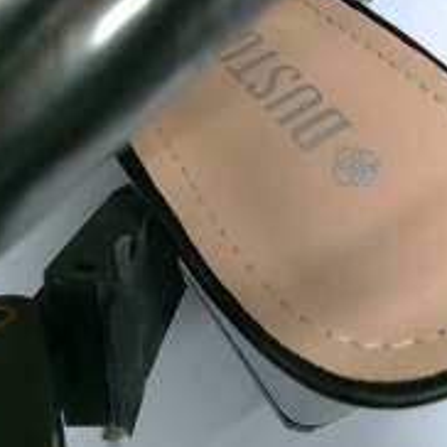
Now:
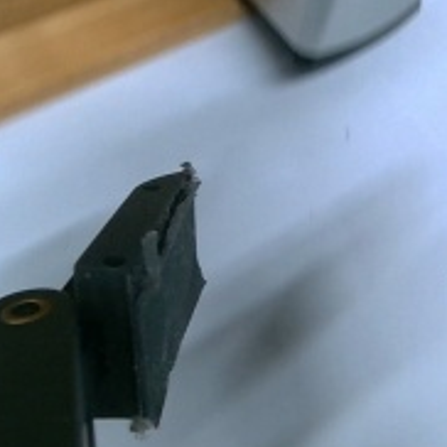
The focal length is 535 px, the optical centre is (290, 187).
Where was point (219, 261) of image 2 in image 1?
hidden
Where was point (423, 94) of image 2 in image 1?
hidden
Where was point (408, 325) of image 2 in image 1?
hidden
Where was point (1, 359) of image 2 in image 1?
on the gripper
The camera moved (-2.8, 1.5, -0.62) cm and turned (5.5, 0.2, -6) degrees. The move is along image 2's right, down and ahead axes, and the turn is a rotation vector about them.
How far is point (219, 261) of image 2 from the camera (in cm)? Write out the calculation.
In image 1: hidden, so can't triangulate
Depth by eye ~ 14.5 cm
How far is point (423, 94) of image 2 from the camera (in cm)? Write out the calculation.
In image 1: hidden, so can't triangulate
Depth by eye ~ 17.5 cm
